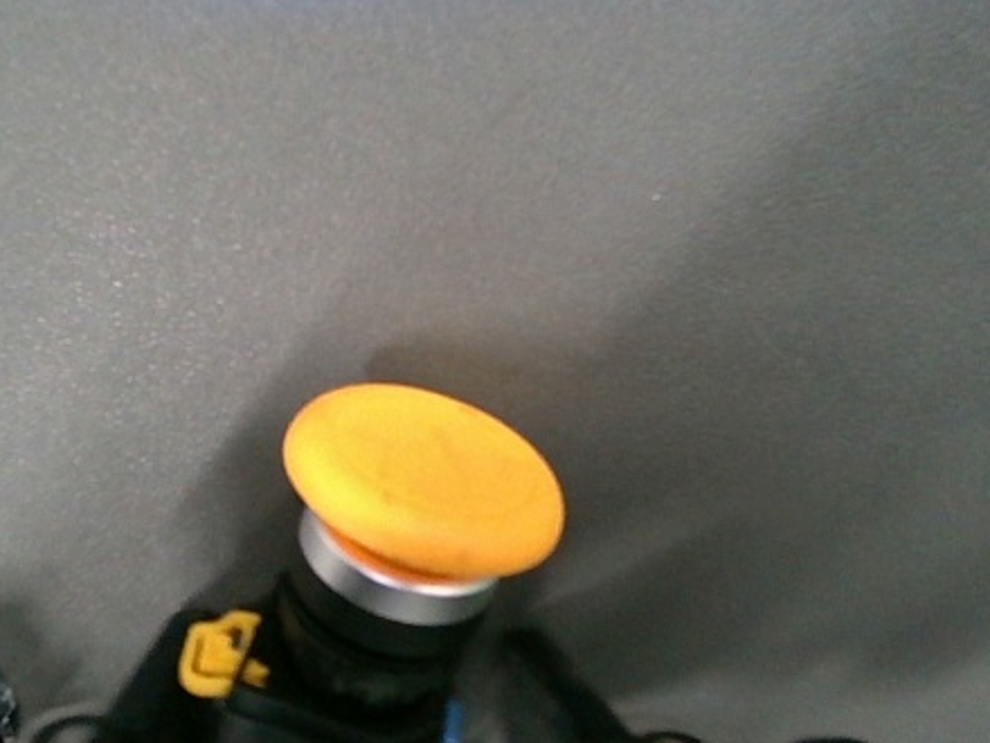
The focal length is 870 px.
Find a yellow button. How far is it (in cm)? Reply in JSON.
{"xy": [417, 476], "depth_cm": 10.5}
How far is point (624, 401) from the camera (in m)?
0.131
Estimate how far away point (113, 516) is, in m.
0.148
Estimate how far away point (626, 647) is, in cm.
14.4
